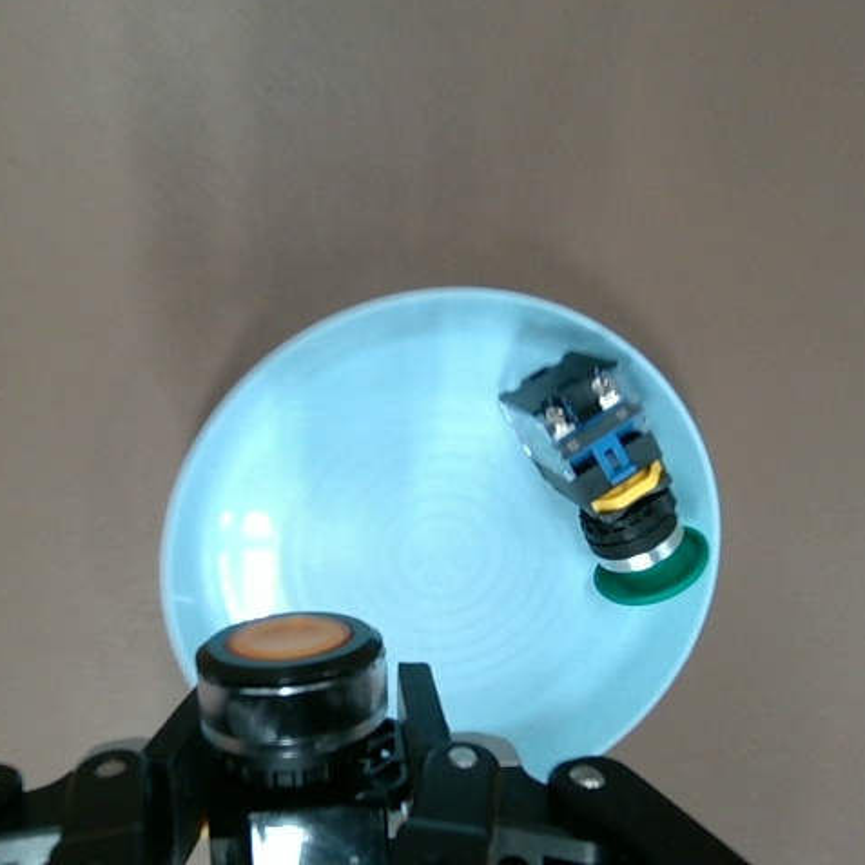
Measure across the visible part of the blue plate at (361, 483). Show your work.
Actual span ≈ 17.7 cm
Edge pixels: (194, 443), (713, 585)
Span in pixels = √((713 − 194)² + (585 − 443)²) = 538 px
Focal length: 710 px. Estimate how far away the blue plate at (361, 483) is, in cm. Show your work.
Distance = focal length × actual span / span in pixels = 710 × 17.7 / 538 = 23.4 cm
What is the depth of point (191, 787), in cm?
12.3
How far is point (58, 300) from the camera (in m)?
0.214
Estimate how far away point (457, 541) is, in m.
0.242
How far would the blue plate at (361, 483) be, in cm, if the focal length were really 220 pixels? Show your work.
Distance = focal length × actual span / span in pixels = 220 × 17.7 / 538 = 7.2 cm
